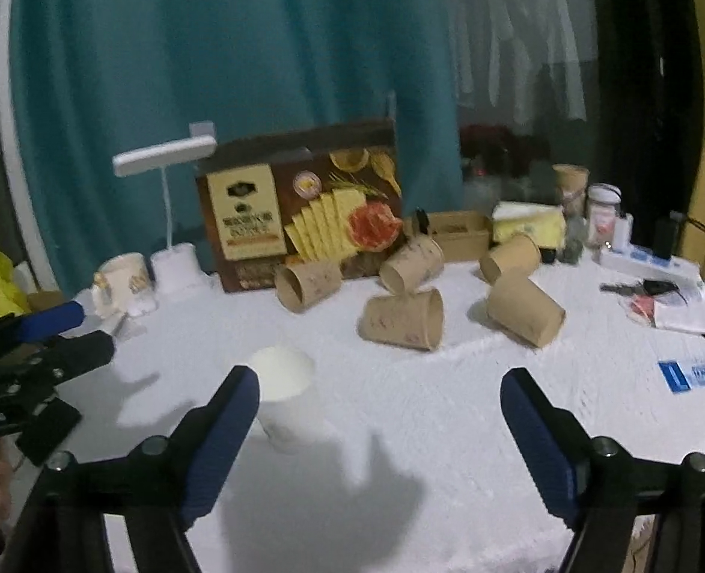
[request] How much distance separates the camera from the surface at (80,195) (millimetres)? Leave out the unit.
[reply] 635
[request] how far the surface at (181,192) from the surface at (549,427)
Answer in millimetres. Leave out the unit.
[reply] 741
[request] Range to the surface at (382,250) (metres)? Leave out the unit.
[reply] 0.606
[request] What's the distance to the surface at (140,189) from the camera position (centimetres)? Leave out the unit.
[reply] 64.7
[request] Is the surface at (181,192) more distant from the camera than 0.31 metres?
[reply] yes
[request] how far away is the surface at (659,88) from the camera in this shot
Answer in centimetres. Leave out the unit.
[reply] 67.4
